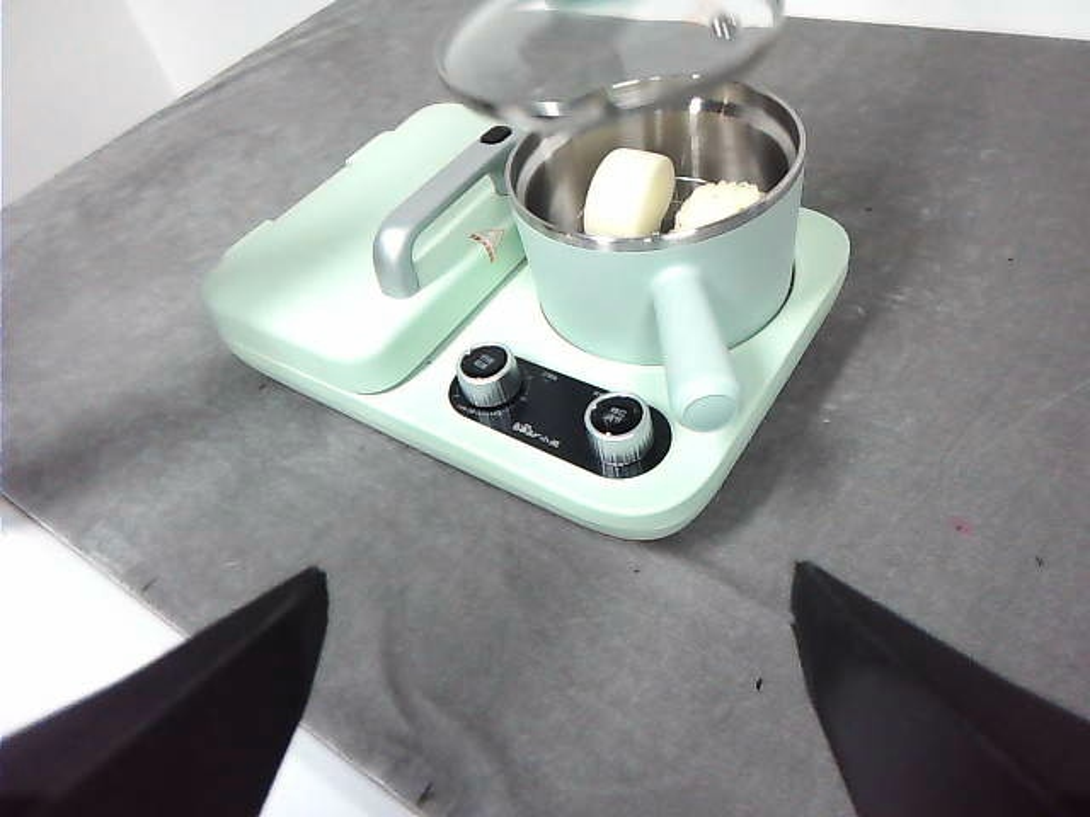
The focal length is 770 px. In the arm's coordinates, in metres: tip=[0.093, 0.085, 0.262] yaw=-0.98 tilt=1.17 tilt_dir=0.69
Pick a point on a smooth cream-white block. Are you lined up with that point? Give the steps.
Smooth cream-white block: at (625, 191)
Going straight down, the gripper lands: below the picture
Error right in the picture ≈ 0.013 m
Error up in the picture ≈ 0.318 m
Picture right, in the arm's axes = (cos(yaw), sin(yaw)) = (cos(-0.98), sin(-0.98)) = (0.557, -0.830)
Picture up, in the arm's axes = (-sin(yaw), cos(yaw)) = (0.830, 0.557)
Move = error right * picture right + error up * picture up = 0.013 * (0.557, -0.830) + 0.318 * (0.830, 0.557) = (0.271, 0.166) m
New position = tip + move = (0.093, 0.085) + (0.271, 0.166) = (0.364, 0.251) m
Distance to move = sqrt(0.271^2 + 0.166^2) = 0.318 m
Lined up (within 0.02 m)? 0.318 >= 0.02, so no
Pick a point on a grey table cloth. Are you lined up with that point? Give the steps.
Grey table cloth: at (954, 392)
Going straight down, the gripper lands: below the picture
Error right in the picture ≈ 0.180 m
Error up in the picture ≈ 0.254 m
Picture right, in the arm's axes = (cos(yaw), sin(yaw)) = (cos(-0.98), sin(-0.98)) = (0.557, -0.830)
Picture up, in the arm's axes = (-sin(yaw), cos(yaw)) = (0.830, 0.557)
Move = error right * picture right + error up * picture up = 0.180 * (0.557, -0.830) + 0.254 * (0.830, 0.557) = (0.311, -0.008) m
New position = tip + move = (0.093, 0.085) + (0.311, -0.008) = (0.404, 0.077) m
Distance to move = sqrt(0.311^2 + (-0.008)^2) = 0.311 m
Lined up (within 0.02 m)? 0.311 >= 0.02, so no
